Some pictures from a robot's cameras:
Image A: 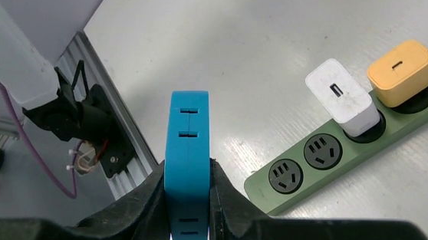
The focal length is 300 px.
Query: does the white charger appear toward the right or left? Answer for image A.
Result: right
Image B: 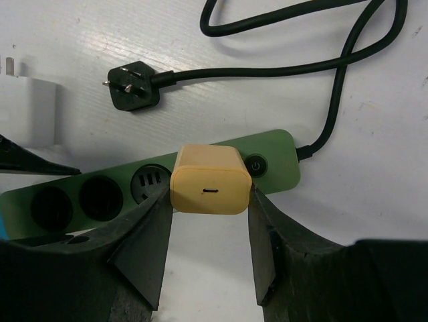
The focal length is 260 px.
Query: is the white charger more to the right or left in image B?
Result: left
